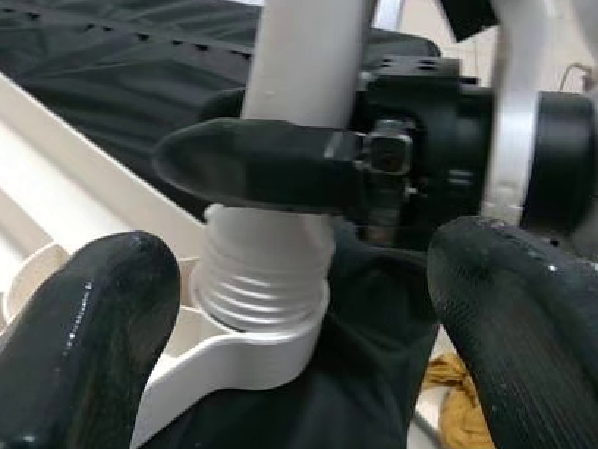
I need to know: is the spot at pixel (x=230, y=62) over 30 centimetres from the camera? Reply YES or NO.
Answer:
YES
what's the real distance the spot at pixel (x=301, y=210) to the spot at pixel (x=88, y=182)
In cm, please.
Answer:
Roughly 14.6 centimetres.
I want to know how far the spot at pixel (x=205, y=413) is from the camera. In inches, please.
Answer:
I'd estimate 8.1 inches.
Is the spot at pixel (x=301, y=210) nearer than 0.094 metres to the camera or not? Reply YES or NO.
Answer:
NO
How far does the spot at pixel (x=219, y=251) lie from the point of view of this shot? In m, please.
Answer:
That's 0.210 metres.
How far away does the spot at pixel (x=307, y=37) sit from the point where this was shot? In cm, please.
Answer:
It's roughly 17.1 centimetres from the lens.
